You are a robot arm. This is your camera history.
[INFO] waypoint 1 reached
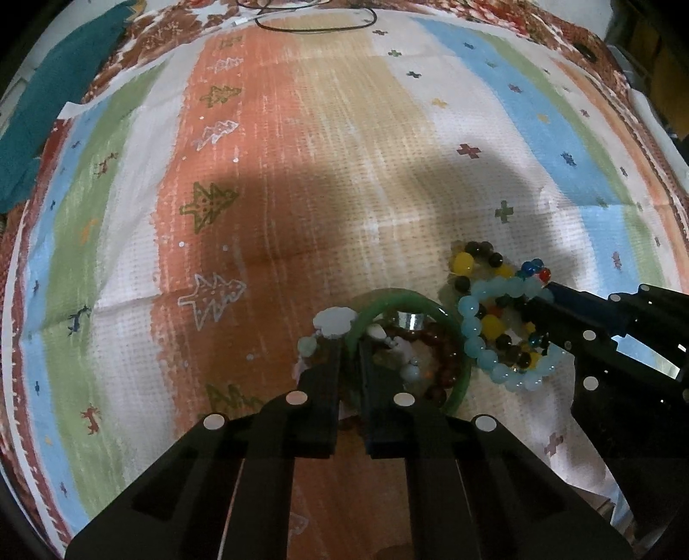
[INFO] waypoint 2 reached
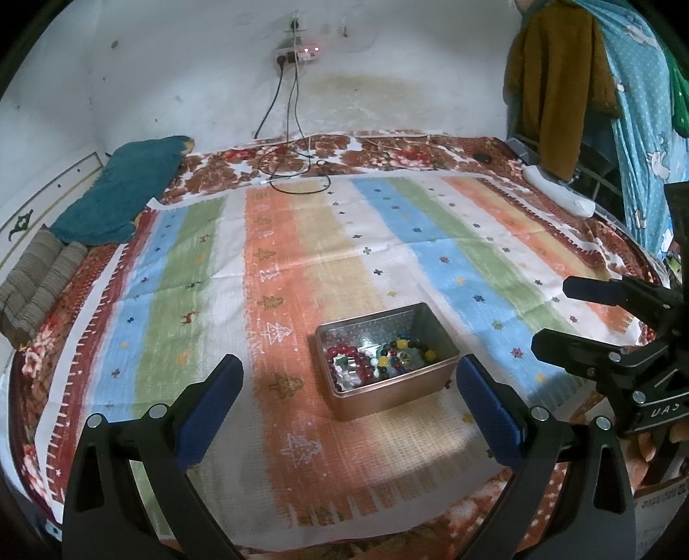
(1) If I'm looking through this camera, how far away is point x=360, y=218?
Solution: 59.7 cm
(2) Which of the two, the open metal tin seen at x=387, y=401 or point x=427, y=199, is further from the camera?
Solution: point x=427, y=199
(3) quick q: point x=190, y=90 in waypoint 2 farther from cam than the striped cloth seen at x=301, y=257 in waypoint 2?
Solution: yep
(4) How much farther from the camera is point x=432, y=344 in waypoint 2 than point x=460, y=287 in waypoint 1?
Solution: 17.2 cm
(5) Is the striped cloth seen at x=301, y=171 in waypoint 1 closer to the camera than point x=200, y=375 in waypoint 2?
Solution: yep
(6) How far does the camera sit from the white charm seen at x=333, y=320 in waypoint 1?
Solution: 13.3 cm
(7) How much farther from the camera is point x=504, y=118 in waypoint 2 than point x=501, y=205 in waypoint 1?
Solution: 92.7 cm
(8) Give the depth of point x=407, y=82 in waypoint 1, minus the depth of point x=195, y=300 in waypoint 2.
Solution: -19.8 cm
